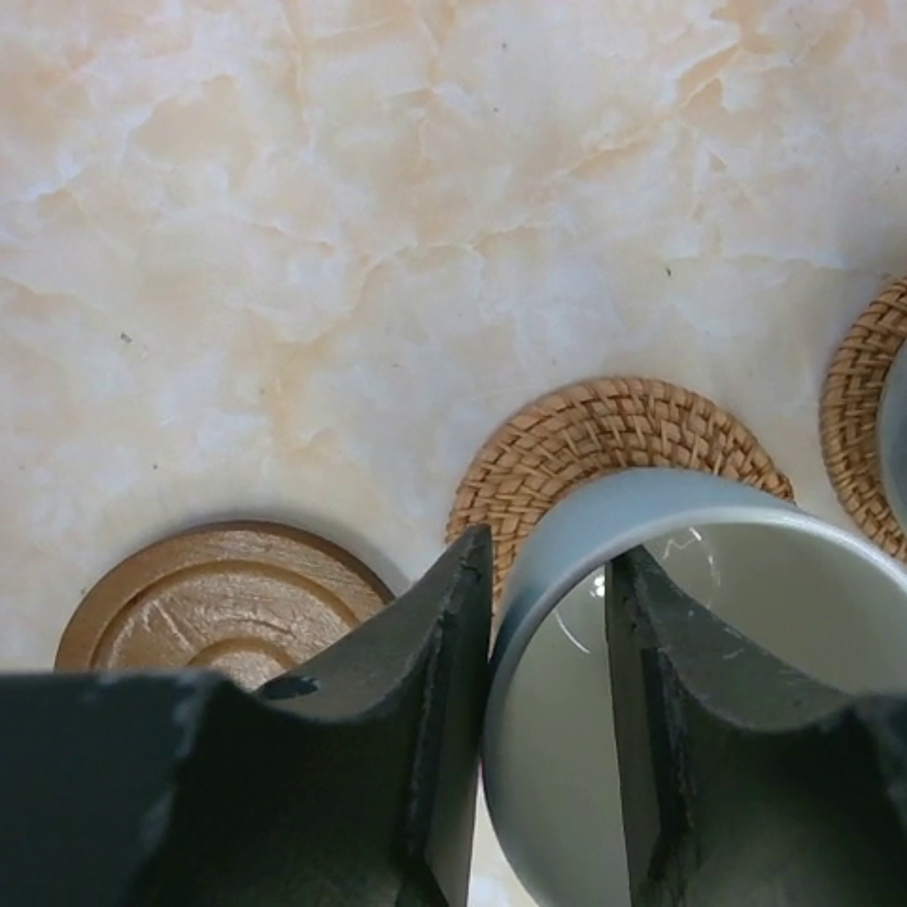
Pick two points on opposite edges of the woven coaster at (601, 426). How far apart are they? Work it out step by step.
Real span ≈ 9.1 cm
Opposite edges: (447, 523), (737, 423)
Span in the image = √((737 - 447)² + (523 - 423)²) = 307 px
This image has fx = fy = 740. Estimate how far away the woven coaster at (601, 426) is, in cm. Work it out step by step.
Depth = focal length · real span / span in the image = 740 · 9.1 / 307 = 21.9 cm
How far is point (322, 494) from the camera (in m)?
0.221
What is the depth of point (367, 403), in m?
0.217
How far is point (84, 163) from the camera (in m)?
0.205
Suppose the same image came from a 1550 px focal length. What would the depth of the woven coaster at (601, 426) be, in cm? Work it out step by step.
Depth = focal length · real span / span in the image = 1550 · 9.1 / 307 = 45.9 cm
